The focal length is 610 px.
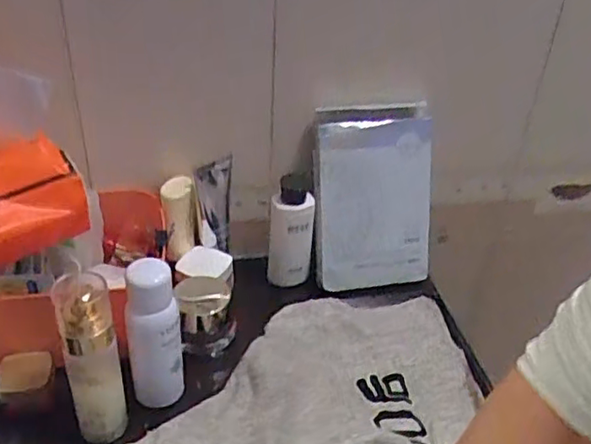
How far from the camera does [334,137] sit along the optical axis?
0.64 meters

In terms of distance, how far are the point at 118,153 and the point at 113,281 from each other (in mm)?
132

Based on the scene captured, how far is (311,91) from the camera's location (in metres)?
0.62

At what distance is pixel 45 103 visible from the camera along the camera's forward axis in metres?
0.51

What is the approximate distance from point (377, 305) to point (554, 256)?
307mm

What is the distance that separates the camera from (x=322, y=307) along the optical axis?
0.64 meters

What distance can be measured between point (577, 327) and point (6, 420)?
44.0 cm

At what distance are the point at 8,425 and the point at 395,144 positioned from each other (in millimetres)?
448

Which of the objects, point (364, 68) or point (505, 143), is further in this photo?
point (505, 143)

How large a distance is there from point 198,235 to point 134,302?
228 millimetres

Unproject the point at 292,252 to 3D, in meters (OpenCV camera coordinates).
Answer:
(-0.004, 0.033, 0.666)

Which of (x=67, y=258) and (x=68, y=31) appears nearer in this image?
(x=68, y=31)

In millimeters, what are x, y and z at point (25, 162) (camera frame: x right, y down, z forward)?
(-220, -48, 500)

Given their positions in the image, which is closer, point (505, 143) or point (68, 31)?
point (68, 31)

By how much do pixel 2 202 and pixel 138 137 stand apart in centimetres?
13.9

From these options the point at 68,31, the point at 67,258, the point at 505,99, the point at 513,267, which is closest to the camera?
the point at 68,31

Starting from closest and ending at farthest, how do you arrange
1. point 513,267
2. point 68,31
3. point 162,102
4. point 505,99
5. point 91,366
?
point 68,31 → point 91,366 → point 162,102 → point 505,99 → point 513,267

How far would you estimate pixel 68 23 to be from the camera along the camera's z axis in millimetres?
382

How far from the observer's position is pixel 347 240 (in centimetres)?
66.4

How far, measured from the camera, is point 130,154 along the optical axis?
60.5 cm

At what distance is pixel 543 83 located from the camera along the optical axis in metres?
0.68

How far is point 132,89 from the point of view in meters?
0.49

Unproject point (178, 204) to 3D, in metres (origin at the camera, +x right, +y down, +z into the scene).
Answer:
(-0.124, -0.018, 0.650)
